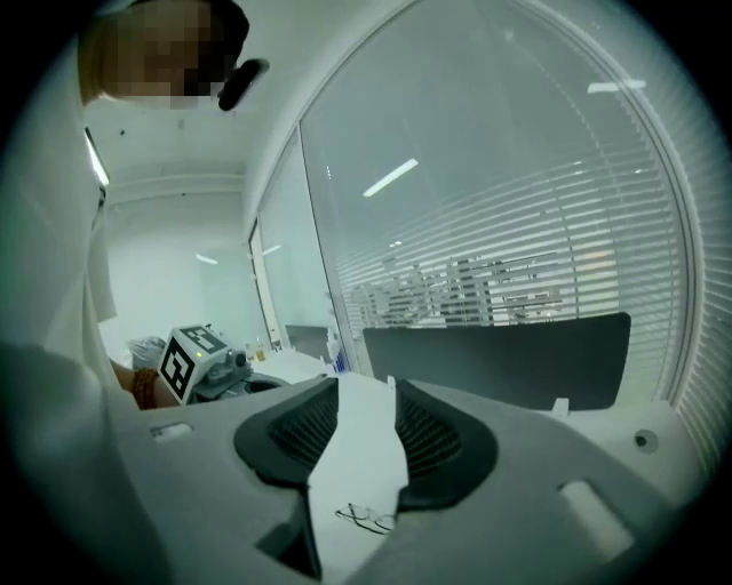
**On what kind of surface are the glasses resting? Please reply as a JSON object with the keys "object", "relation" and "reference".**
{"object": "glasses", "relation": "on", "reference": "white surface"}

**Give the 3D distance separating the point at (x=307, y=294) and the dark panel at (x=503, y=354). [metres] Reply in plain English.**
The actual distance between the point at (x=307, y=294) and the dark panel at (x=503, y=354) is close to 1.020 m.

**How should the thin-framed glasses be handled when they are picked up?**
They should be gripped gently by the frame, without squeezing or touching the lenses.

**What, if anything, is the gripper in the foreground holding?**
Nothing visible

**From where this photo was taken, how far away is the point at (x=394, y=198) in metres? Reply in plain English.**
From the look of it, the point at (x=394, y=198) is 0.529 m from the camera.

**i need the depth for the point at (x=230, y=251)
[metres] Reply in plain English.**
The distance from the camera to the point at (x=230, y=251) is 2.032 m.

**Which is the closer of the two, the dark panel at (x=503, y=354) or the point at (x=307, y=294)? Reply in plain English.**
Between the dark panel at (x=503, y=354) and the point at (x=307, y=294), the one closer to the camera is the dark panel at (x=503, y=354).

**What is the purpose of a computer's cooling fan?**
A cooling fan moves air across the components to carry away heat and prevent overheating.

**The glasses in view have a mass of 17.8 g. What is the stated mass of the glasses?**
The stated mass of the glasses is 17.8 g.

